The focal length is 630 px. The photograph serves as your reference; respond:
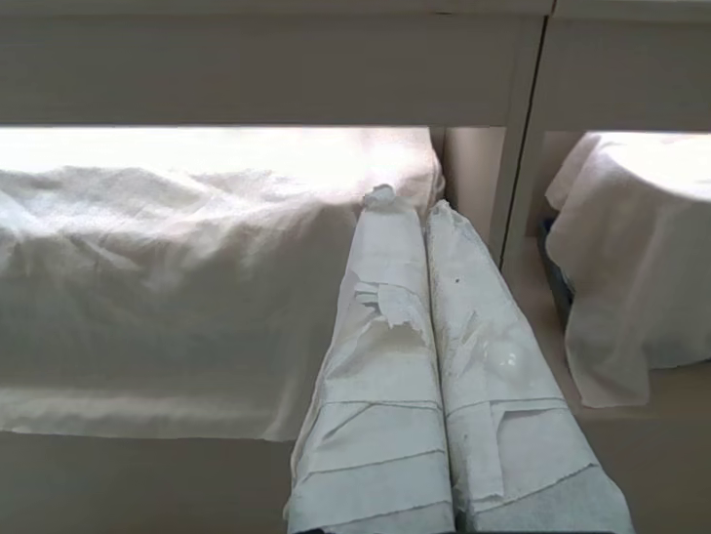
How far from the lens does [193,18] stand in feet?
1.429

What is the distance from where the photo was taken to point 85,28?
442 mm

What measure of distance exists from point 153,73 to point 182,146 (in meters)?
0.341

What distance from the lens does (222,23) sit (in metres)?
0.437

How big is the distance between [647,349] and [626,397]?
0.065 meters

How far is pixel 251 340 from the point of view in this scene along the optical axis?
0.754 meters

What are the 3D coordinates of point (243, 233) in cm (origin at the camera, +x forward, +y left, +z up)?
(72.5, 12.7, 3.8)

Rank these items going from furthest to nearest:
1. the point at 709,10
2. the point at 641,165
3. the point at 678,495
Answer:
the point at 678,495
the point at 641,165
the point at 709,10

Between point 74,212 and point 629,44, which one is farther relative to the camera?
point 74,212

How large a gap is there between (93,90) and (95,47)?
36 millimetres

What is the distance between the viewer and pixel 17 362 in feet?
2.590

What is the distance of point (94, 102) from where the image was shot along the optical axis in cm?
48.3

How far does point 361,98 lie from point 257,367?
396 millimetres

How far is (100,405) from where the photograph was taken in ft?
2.529

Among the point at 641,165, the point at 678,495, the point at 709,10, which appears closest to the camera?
the point at 709,10

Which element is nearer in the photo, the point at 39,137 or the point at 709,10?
the point at 709,10

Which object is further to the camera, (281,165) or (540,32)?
(281,165)

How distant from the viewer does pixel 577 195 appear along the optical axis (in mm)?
762

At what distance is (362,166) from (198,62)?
0.333 m

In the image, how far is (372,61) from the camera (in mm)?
455

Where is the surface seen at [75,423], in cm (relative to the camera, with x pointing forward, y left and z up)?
(76.6, 33.6, -18.8)

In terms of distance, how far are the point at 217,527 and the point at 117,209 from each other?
51.3 cm

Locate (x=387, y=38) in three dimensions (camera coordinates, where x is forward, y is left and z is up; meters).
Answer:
(0.443, -0.023, 0.159)
